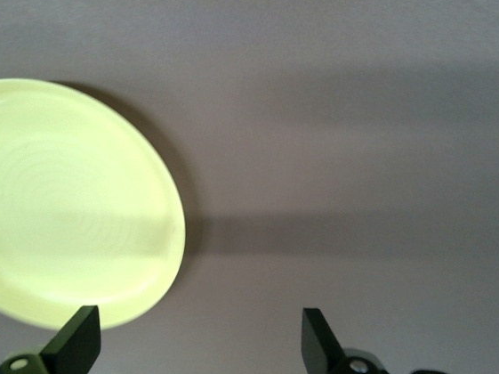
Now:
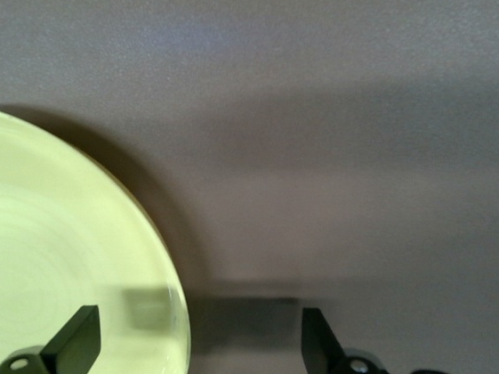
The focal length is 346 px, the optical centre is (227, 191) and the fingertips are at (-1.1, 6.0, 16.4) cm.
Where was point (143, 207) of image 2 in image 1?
[157, 155]
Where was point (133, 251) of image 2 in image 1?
[149, 185]
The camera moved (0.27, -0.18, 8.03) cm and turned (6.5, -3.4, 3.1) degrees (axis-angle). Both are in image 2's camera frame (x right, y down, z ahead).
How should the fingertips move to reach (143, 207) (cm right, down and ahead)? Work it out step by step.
In image 1: (157, 155)
Lens distortion: small
Corrected for the turn = (157, 155) rotated by (-6.5, 3.4, -3.1) degrees = (178, 198)
Shift in x = 178 − 143 = 35 px
Pixels from centre = 178 − 227 = -49 px
Depth = (focal length × move right − pixels from centre × move ahead) / shift = (346 × 0.27 − (-49) × 8.03) / 35 = (93.42 − (-393.47)) / 35 = 486.89 / 35 = 13.9 cm
Right of the camera = (x − centre x) × depth / focal length = (143 − 227) × 13.9 / 346 = -3.4 cm
Down from the camera = (y − centre y) × depth / focal length = (207 − 191) × 13.9 / 346 = 0.6 cm
From the fingertips = (right, down, depth) − fingertips = (-3.4, 0.6, 13.9) − (-1.1, 6.0, 16.4) = (-2.3, -5.4, -2.5) cm
Is that point where the fingertips would close? no
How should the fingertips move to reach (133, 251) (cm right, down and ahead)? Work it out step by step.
In image 1: (149, 185)
Lens distortion: small
Corrected for the turn = (149, 185) rotated by (-6.5, 3.4, -3.1) degrees = (171, 228)
Shift in x = 171 − 133 = 38 px
Pixels from centre = 171 − 227 = -56 px
Depth = (focal length × move right − pixels from centre × move ahead) / shift = (346 × 0.27 − (-56) × 8.03) / 38 = (93.42 − (-449.68)) / 38 = 543.1 / 38 = 14.3 cm
Right of the camera = (x − centre x) × depth / focal length = (133 − 227) × 14.3 / 346 = -3.9 cm
Down from the camera = (y − centre y) × depth / focal length = (251 − 191) × 14.3 / 346 = 2.5 cm
From the fingertips = (right, down, depth) − fingertips = (-3.9, 2.5, 14.3) − (-1.1, 6.0, 16.4) = (-2.8, -3.5, -2.1) cm
Is that point where the fingertips would close? no
